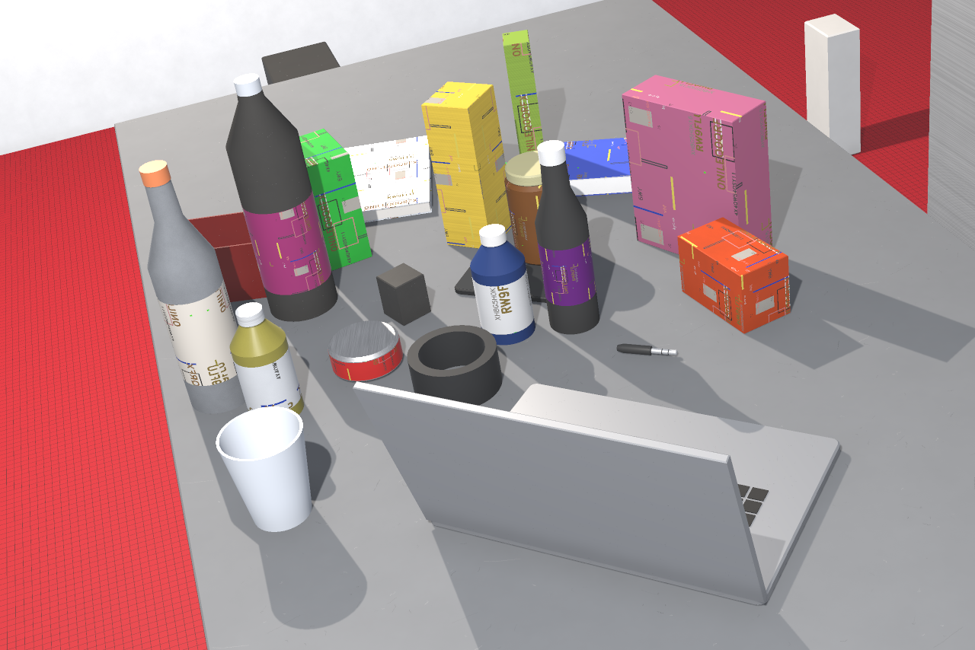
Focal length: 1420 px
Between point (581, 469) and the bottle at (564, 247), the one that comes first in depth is point (581, 469).
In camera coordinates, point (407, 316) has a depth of 1.73 metres.
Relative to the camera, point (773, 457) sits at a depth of 1.41 metres.
